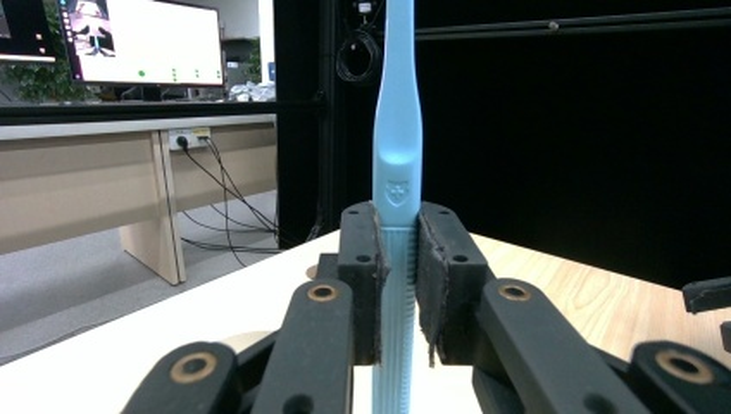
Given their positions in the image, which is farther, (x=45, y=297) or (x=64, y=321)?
(x=45, y=297)

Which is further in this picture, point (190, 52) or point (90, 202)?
point (190, 52)

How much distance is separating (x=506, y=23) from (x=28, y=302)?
6.486 ft

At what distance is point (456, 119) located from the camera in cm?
117.3

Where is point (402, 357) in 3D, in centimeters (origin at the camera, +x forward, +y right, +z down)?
(11.1, 1.1, 4.5)

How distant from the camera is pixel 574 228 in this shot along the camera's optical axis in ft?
3.328

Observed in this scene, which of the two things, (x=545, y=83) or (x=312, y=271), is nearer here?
(x=312, y=271)

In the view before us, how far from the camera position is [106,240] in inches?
80.25

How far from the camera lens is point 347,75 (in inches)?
50.28

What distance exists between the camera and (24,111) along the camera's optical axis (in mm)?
754

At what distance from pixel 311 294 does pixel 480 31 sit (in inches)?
45.50

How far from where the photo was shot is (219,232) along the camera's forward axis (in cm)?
214.8

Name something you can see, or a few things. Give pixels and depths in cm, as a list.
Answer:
- monitor (142, 40): 153.2 cm
- desk (104, 163): 130.0 cm

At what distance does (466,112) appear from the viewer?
3.766ft

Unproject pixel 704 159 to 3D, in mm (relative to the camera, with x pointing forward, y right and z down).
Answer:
(822, 749, -106)

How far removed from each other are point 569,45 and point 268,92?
4.637 ft

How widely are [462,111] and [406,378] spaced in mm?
1132

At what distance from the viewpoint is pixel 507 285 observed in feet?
0.240
